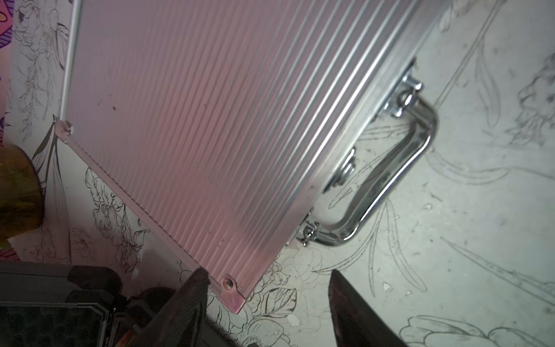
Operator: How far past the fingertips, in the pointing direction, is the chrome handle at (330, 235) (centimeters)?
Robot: About 5.6 cm.
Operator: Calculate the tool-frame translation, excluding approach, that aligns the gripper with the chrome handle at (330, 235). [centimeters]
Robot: 5.0 cm to the right and 2.8 cm down.
